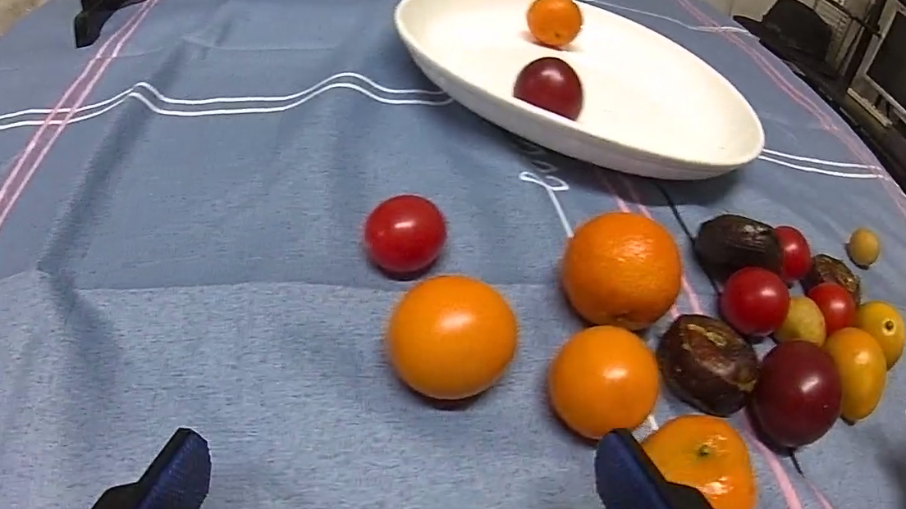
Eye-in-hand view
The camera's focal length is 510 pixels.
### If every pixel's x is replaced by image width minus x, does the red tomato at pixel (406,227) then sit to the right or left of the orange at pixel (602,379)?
Right

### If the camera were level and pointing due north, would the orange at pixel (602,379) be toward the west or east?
East

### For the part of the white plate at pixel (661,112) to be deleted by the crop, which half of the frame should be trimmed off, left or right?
Right

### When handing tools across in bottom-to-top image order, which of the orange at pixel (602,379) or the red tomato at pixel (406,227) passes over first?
The orange

